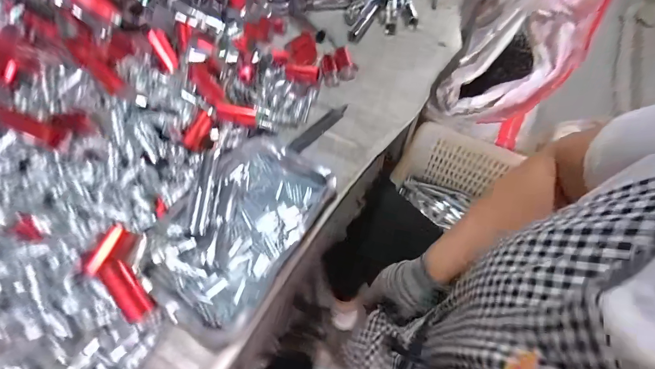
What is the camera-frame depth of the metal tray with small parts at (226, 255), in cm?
41.2
